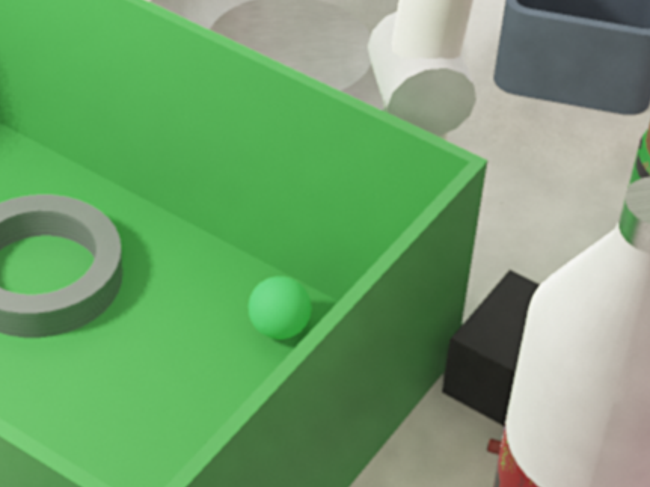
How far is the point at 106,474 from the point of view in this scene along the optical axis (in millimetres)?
874

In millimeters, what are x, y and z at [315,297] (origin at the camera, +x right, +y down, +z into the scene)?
(-6, 36, 979)

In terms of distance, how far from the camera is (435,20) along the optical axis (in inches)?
34.40

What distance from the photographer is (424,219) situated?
0.795m

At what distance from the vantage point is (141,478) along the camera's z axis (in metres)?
0.872

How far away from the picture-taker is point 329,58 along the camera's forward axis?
1.156 metres

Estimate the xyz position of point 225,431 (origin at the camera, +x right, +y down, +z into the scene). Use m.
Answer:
(-0.046, 0.087, 0.690)

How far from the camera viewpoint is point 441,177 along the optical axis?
0.850 m

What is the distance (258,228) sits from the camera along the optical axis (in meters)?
0.981

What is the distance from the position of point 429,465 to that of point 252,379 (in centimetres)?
12.4

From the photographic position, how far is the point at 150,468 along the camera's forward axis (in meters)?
0.878

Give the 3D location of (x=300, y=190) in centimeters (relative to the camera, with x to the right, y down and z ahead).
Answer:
(-1.5, -3.3, 93.2)

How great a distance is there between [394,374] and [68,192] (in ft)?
1.006

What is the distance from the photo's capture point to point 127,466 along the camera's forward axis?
2.880ft
